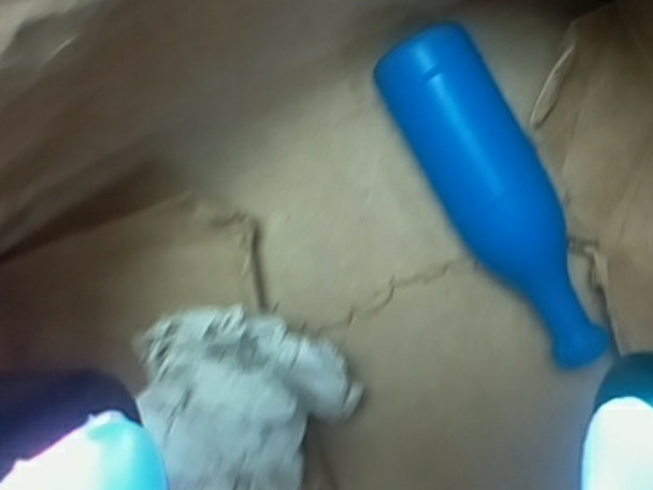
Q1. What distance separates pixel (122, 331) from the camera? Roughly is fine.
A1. 196 millimeters

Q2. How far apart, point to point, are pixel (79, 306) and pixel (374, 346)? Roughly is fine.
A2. 98 millimeters

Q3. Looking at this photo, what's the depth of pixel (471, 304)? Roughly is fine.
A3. 194 millimeters

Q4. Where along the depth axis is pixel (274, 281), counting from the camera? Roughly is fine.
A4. 198 millimeters

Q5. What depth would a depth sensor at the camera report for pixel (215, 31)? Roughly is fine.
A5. 175 millimeters

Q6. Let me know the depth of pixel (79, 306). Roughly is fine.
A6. 198 millimeters

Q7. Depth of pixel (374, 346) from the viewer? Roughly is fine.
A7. 195 millimeters

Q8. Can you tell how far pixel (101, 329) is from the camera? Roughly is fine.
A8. 197 millimeters

